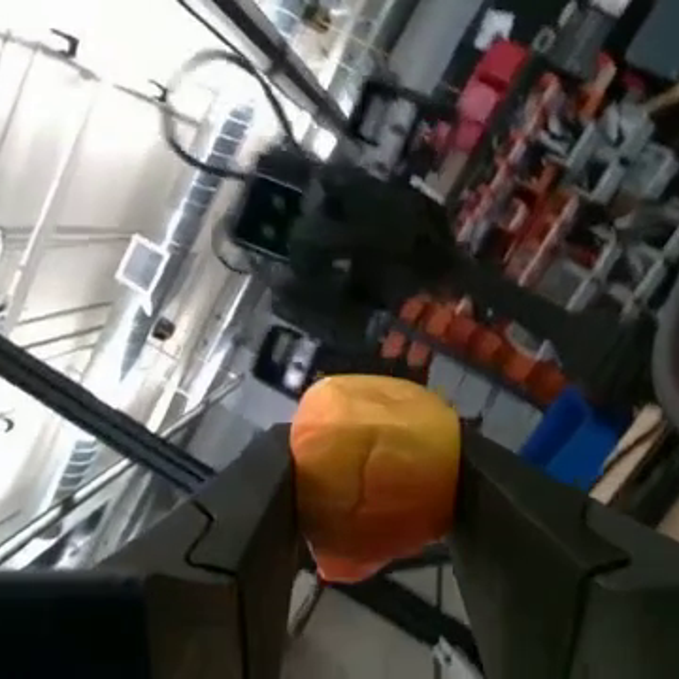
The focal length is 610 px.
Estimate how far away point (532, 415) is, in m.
2.684
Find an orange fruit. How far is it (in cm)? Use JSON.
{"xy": [372, 470], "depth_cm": 9.0}
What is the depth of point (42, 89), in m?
3.069
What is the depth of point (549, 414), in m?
2.438
